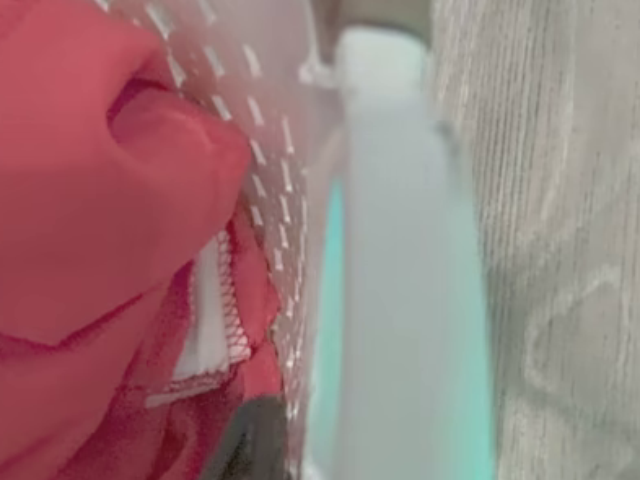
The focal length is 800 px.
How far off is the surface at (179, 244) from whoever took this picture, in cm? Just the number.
14
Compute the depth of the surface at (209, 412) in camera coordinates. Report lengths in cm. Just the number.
17
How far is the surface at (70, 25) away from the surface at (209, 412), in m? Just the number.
0.08
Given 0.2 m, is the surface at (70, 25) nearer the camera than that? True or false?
true
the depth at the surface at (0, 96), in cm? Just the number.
12
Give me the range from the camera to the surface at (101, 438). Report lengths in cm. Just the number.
16
